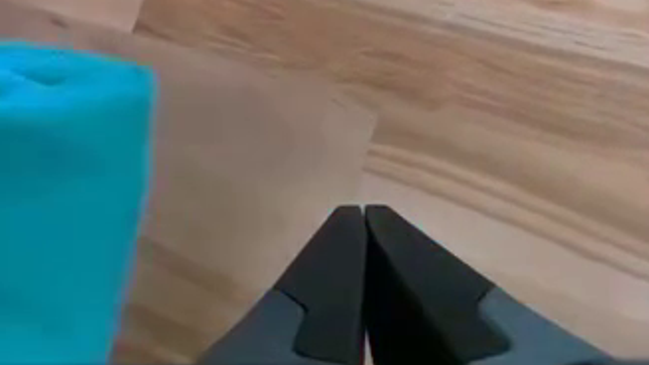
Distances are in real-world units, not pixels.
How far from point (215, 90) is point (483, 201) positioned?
113 mm

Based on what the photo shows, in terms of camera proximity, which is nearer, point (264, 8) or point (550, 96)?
point (550, 96)

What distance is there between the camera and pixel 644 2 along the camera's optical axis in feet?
0.68

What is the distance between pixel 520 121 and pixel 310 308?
16.3 centimetres

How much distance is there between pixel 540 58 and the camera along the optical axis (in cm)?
21.5

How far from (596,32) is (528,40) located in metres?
0.02

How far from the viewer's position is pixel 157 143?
0.854 feet

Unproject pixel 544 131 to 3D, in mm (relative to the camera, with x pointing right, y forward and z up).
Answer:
(72, 212, 17)

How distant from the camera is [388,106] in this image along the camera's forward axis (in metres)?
0.23

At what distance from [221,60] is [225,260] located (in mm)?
80

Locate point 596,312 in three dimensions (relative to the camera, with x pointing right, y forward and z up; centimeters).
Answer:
(8.2, 20.0, -3.9)

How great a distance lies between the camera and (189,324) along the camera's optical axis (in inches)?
9.60

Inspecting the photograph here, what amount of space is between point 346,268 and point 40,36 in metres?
0.26

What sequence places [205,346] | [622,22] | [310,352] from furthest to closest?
[205,346], [622,22], [310,352]

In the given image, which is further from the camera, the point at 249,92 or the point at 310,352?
the point at 249,92

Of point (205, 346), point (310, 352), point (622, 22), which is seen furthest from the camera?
point (205, 346)

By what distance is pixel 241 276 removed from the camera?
0.24m

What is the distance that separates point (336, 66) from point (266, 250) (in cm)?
7.3

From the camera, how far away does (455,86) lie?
0.22 meters

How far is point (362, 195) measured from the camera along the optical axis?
0.23 metres

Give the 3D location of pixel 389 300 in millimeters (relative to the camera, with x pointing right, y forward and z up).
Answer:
(8, 84, -15)

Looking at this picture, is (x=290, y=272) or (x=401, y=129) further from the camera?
(x=401, y=129)

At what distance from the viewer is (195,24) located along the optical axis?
26.3 centimetres
